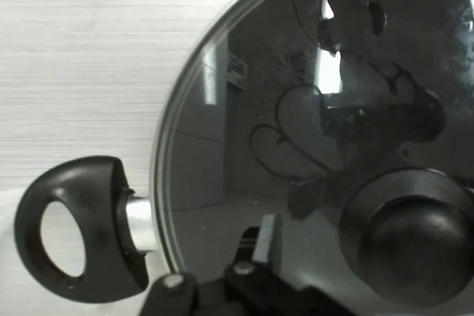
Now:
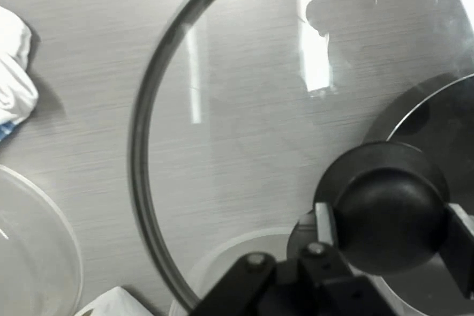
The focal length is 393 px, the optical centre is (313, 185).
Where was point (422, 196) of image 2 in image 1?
moved
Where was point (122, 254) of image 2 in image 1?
out of view
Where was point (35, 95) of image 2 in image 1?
out of view
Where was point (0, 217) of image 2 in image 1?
out of view
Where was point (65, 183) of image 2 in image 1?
out of view
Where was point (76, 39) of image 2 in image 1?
out of view
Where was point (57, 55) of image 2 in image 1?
out of view
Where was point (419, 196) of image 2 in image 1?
moved
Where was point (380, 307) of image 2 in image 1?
on the gripper
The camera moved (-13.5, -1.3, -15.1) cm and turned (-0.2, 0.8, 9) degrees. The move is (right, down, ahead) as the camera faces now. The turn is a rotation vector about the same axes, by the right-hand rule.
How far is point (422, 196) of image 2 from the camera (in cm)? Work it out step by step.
Same point in image 1: it moved, so can't triangulate
Depth ≈ 14.3 cm
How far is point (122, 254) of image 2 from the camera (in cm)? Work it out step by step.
Same point in image 1: out of view, so can't triangulate
Depth ≈ 47.0 cm
